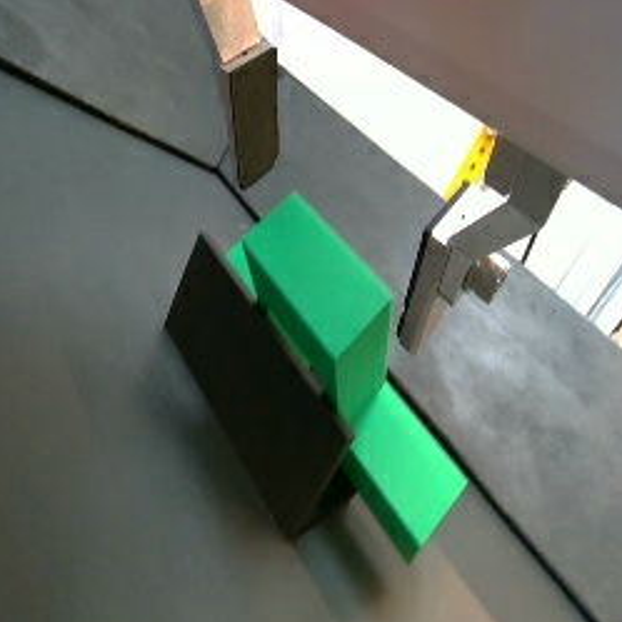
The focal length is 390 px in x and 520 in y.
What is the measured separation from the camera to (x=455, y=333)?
0.411 m

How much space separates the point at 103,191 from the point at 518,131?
0.310 meters

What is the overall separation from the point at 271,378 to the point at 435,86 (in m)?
0.130

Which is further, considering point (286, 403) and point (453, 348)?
point (453, 348)

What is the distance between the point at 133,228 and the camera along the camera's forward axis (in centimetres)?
28.9

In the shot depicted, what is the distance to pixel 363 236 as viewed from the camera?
480mm

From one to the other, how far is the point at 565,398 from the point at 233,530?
349 millimetres

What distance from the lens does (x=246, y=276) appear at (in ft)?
0.760

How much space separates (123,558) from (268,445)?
0.233ft

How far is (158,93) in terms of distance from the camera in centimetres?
46.7

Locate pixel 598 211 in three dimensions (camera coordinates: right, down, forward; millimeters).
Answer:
(515, -134, 708)

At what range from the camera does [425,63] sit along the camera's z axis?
0.070m

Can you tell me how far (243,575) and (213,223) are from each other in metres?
0.302

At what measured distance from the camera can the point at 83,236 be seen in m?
0.240

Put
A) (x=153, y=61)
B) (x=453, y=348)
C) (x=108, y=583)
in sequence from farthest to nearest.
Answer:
(x=153, y=61) > (x=453, y=348) > (x=108, y=583)

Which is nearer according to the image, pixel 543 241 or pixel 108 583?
pixel 108 583

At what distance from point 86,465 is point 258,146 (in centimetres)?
11.0

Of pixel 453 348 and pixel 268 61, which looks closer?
pixel 268 61

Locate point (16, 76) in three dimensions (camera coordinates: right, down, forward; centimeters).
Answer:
(-27.1, -16.2, 35.3)

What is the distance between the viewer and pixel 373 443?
0.182 meters

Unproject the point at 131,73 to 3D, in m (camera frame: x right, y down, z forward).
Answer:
(-0.203, -0.201, 0.437)

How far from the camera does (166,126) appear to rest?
47.4 cm

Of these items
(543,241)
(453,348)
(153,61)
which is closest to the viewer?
(453,348)
